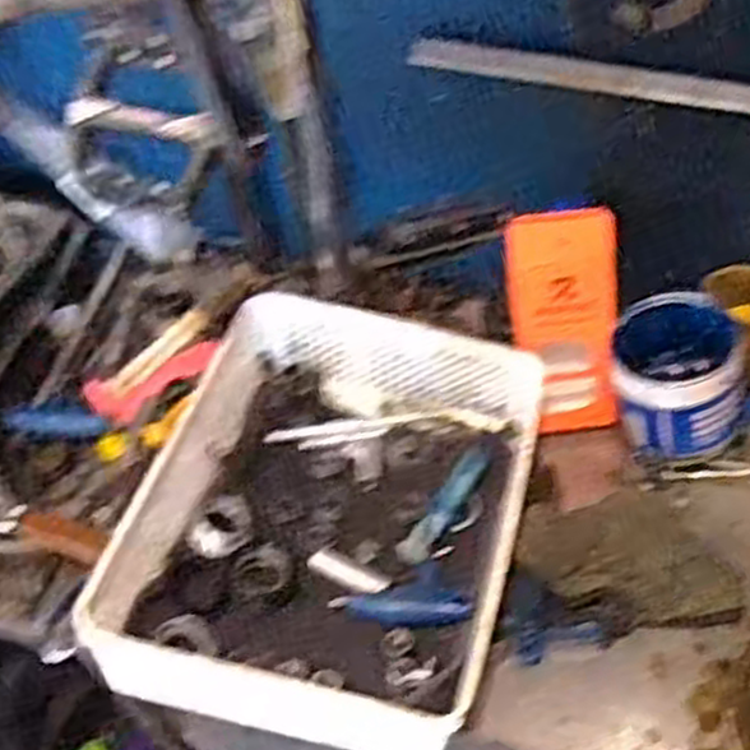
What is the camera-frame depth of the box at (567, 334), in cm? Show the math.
Edges: (557, 210), (573, 433)
Real span across the line of sight ≈ 18.2 cm
Apparent span = √((573 - 557)² + (433 - 210)²) = 224 px
Focal length ≈ 980 px
Depth = focal length · real span / apparent span = 980 · 18.2 / 224 = 79.6 cm
